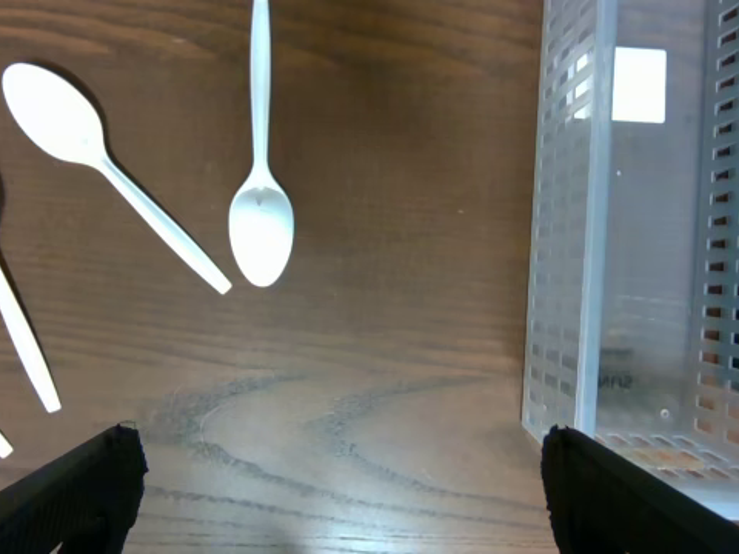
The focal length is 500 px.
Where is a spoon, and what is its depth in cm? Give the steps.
Pixel: (59, 120)
Edge pixels: (6, 71), (206, 254)
Apparent size = √((206 − 6)² + (254 − 71)²) = 271 px
Real size ≈ 15.1 cm
Depth = focal length × real size ÷ apparent size = 500 × 15.1 ÷ 271 = 27.9 cm
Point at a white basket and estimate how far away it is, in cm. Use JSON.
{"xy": [678, 340], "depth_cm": 30.7}
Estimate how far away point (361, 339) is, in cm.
29.8
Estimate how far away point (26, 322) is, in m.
0.287
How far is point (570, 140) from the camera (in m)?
0.262
